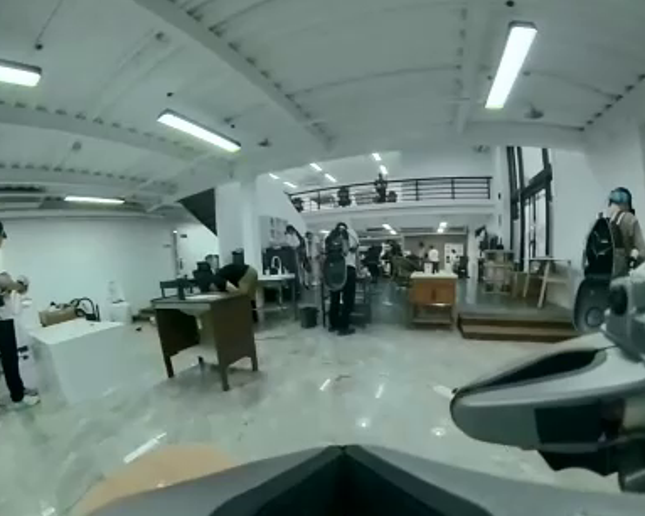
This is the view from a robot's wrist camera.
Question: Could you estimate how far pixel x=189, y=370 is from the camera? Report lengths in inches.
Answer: 87.8 in

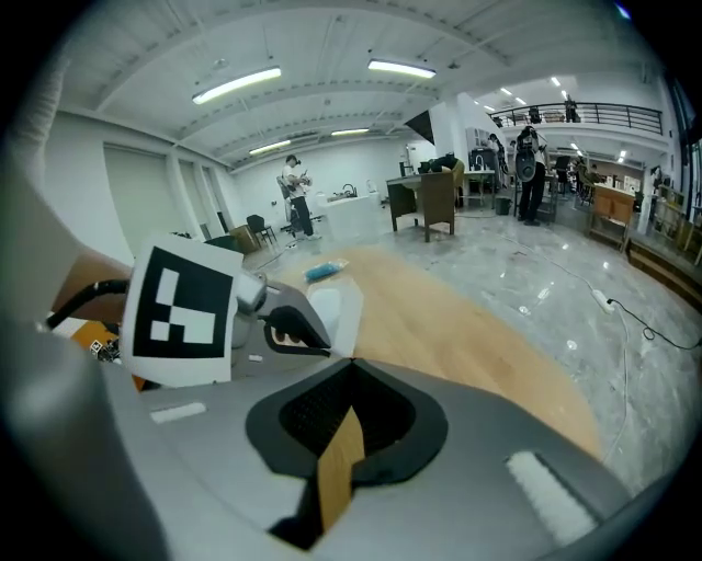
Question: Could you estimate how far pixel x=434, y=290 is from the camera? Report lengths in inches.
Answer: 14.2 in

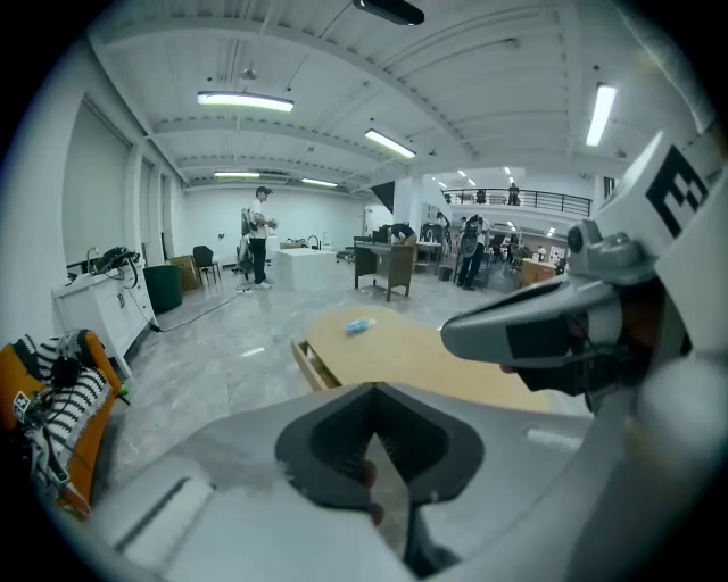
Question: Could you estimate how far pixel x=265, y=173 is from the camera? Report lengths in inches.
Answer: 143.3 in

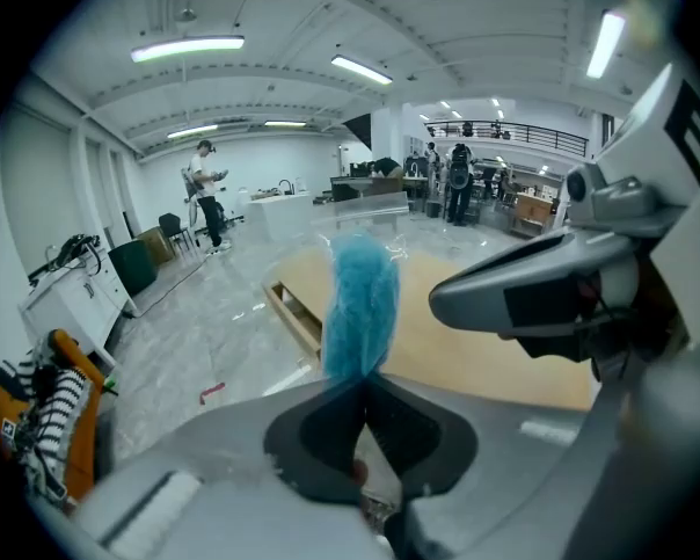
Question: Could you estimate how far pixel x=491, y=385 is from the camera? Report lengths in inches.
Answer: 8.2 in

